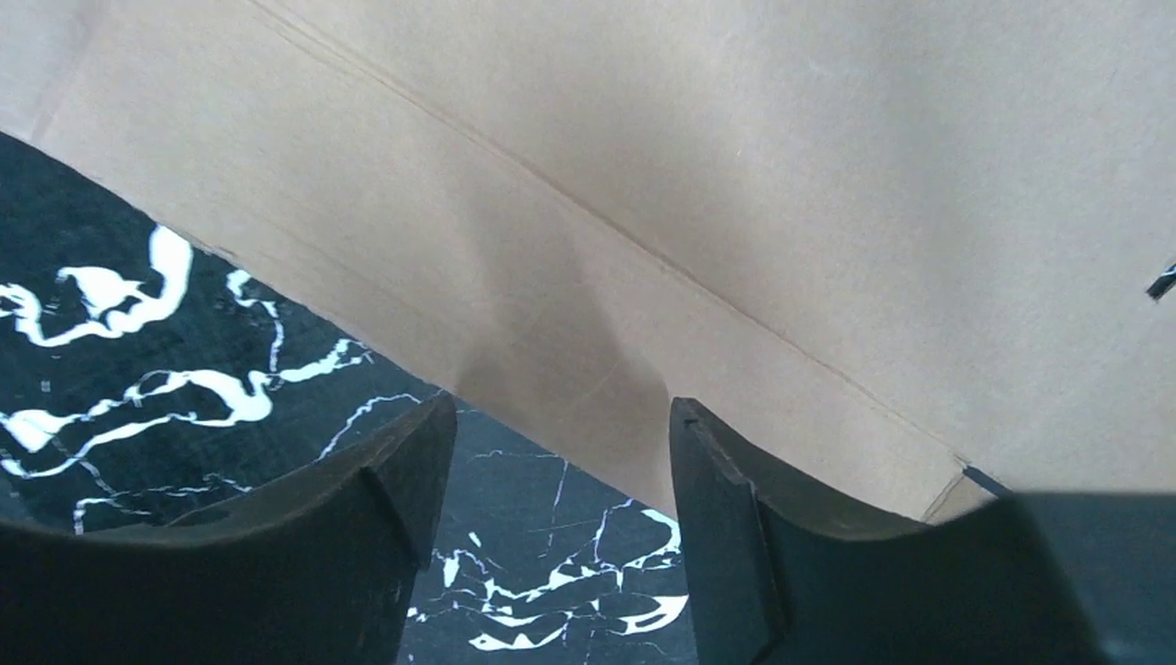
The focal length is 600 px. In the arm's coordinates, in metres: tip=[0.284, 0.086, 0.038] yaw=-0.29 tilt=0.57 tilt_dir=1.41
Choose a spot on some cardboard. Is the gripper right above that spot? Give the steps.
Cardboard: at (793, 211)
Spot straight below the gripper: (567, 374)
Offset right in the image ≈ 0.058 m
Offset up in the image ≈ 0.047 m
Image right, in the arm's axes = (cos(yaw), sin(yaw)) = (cos(-0.29), sin(-0.29)) = (0.958, -0.286)
Image up, in the arm's axes = (-sin(yaw), cos(yaw)) = (0.286, 0.958)
Move = offset right · image right + offset up · image up = 0.058 · (0.958, -0.286) + 0.047 · (0.286, 0.958) = (0.069, 0.028) m
New position = tip + move = (0.284, 0.086) + (0.069, 0.028) = (0.353, 0.114) m
Distance to move = √(0.069² + 0.028²) = 0.074 m
Lined up (within 0.02 m)? 0.074 ≥ 0.02, so no
